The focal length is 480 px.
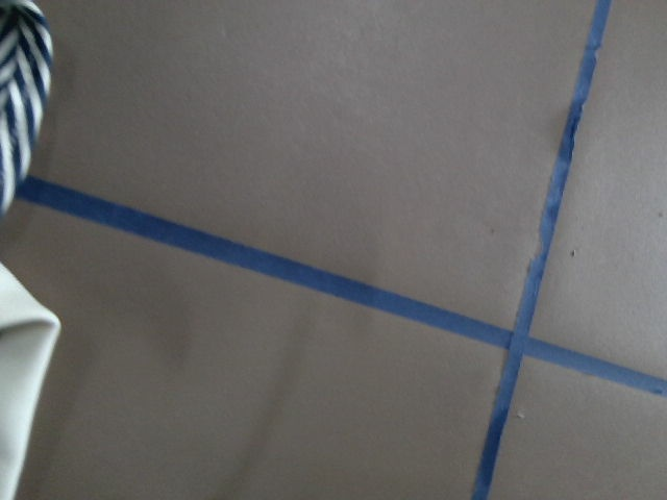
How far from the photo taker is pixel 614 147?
1.000 ft

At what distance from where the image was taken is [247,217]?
234mm

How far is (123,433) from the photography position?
21.7cm

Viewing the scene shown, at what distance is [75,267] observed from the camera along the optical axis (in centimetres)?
21.3

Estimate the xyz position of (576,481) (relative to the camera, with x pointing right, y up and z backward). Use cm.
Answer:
(14.9, -14.4, -29.7)

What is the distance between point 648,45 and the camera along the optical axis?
0.32 m

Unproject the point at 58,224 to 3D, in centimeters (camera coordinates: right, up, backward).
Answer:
(-12.1, 1.1, -21.1)

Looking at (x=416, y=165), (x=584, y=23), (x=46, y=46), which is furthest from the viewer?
(x=584, y=23)

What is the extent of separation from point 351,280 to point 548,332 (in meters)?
0.13

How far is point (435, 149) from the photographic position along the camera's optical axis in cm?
26.6

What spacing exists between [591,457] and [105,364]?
0.940 ft

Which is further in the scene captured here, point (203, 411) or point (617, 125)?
point (617, 125)

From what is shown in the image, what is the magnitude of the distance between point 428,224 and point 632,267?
15.0 cm

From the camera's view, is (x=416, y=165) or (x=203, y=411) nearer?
(x=203, y=411)

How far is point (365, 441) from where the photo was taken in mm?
254

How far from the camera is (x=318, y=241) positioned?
244mm

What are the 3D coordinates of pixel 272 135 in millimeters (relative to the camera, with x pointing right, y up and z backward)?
(-31, 56, -239)

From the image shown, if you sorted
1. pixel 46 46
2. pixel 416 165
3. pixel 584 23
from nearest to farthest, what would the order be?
pixel 46 46
pixel 416 165
pixel 584 23

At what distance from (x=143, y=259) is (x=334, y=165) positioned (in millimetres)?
103

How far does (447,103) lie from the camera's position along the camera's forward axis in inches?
10.58

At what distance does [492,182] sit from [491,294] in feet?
0.21

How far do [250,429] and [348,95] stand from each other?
176 millimetres

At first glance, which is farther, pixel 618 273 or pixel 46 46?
pixel 618 273
